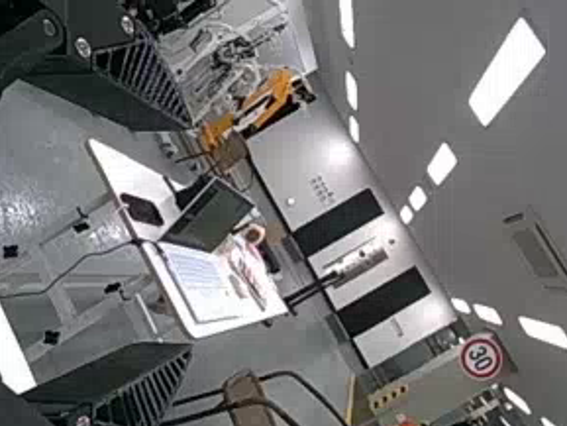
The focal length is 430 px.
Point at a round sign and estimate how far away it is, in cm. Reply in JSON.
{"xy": [481, 358], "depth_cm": 455.7}
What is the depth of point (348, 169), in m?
9.166
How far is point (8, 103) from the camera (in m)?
2.224
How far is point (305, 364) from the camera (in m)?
5.230
